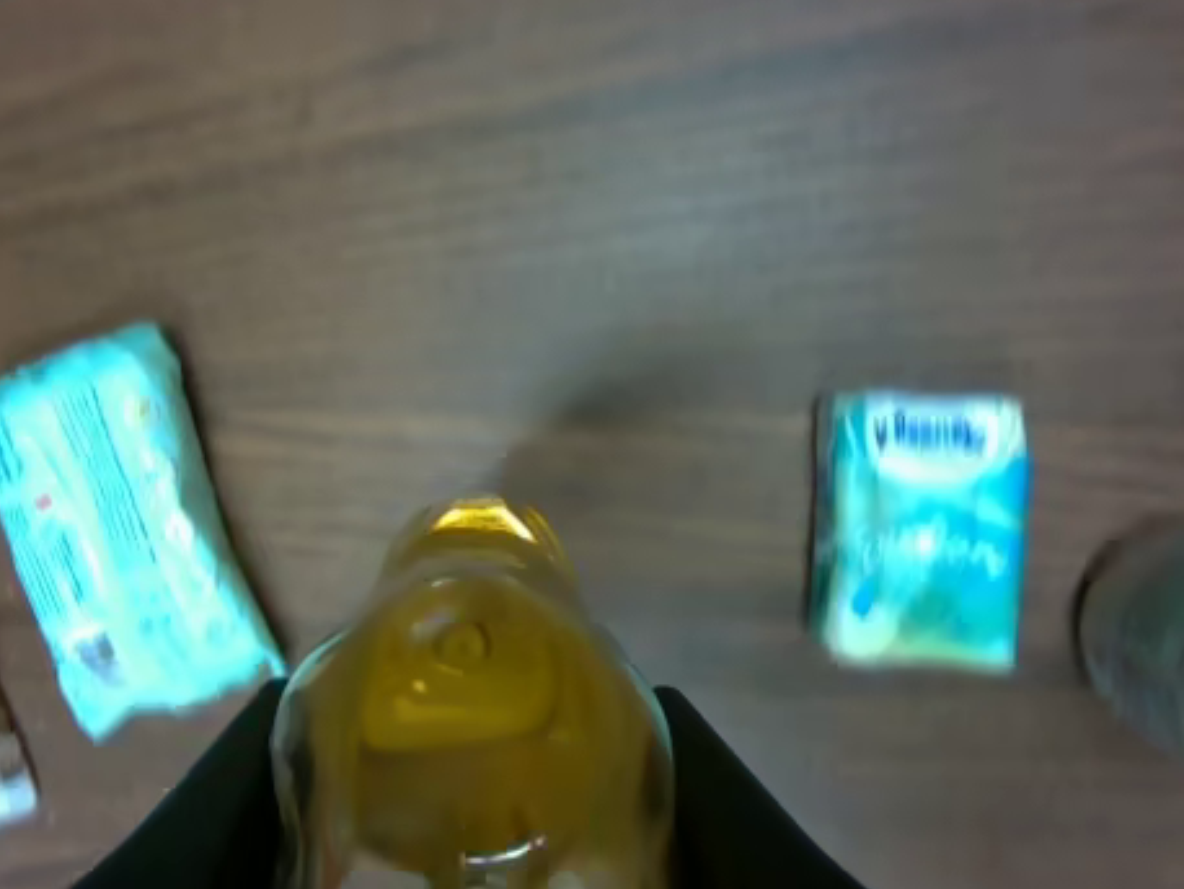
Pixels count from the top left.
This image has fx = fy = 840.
If the packet at (78, 425) were moved to exactly where the bottle at (474, 758) is, would it look smaller in the photo?
1) yes
2) no
2

Rotate the picture so its right edge becomes the top. Is the packet at (78, 425) now above or below the bottle at (474, 758)?
1) below
2) above
1

Suppose the picture is spun 180°: on which side of the packet at (78, 425) does the bottle at (474, 758) land, right or left?
1) left
2) right
1

